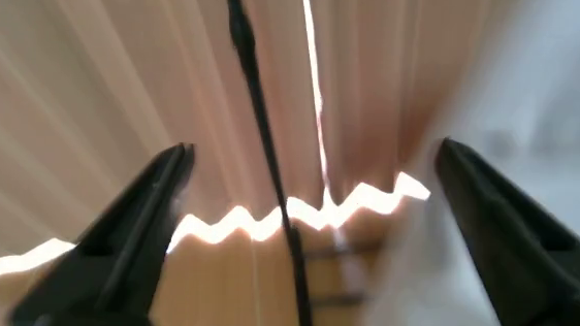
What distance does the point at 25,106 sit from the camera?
2.494ft

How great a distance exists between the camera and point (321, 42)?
2.325 feet

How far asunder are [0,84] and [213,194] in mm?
580

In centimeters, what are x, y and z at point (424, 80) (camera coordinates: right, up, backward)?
(33.0, 20.2, -82.0)

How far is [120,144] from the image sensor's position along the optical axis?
0.880 meters

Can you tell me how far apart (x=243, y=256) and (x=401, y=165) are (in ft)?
1.969

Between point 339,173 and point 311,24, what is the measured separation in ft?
1.598

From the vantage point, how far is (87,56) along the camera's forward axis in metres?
0.689

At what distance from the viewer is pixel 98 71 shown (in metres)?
0.717

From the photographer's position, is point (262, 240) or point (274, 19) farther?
point (262, 240)

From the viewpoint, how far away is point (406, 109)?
88.0 centimetres

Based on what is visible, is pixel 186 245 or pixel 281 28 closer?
pixel 281 28

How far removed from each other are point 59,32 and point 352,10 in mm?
577

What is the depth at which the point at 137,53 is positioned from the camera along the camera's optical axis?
696 millimetres

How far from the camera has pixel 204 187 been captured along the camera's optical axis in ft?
3.370

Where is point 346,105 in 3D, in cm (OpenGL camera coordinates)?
(14.2, 14.4, -84.3)

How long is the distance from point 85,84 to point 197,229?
0.618 m

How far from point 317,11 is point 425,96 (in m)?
0.374

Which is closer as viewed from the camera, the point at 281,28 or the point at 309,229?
the point at 281,28

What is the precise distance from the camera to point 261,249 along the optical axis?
3.713ft

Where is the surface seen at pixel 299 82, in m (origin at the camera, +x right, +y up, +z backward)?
(0.023, 0.187, -0.772)
